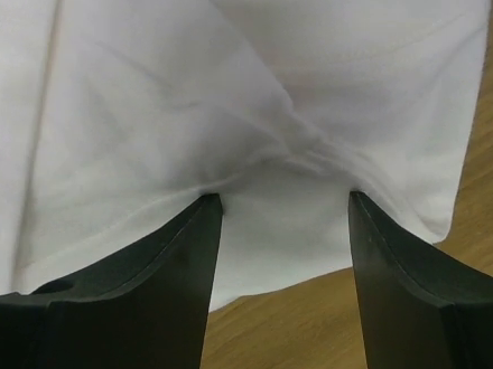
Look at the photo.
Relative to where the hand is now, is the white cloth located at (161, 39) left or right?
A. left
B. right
A.
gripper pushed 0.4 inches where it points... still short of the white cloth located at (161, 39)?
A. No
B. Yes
B.
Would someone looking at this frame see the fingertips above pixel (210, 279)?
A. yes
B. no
A.
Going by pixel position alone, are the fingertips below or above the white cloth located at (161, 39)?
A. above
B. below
B.
